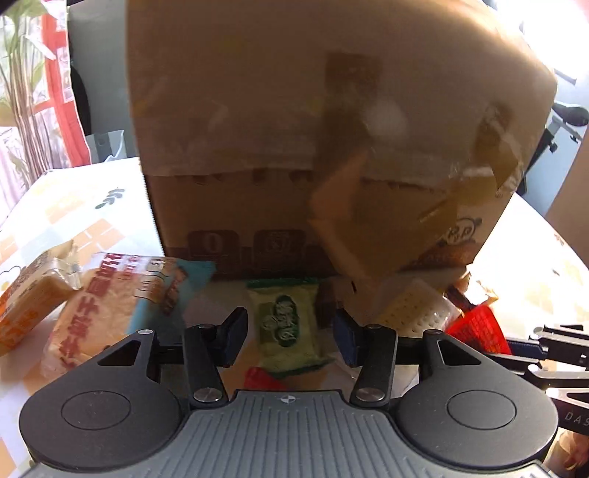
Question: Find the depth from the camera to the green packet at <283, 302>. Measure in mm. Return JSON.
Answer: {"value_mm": 183}

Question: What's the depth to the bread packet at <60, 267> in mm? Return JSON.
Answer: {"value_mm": 144}

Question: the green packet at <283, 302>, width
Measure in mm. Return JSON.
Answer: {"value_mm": 40}

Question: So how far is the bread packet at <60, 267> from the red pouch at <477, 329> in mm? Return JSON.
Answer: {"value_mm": 298}

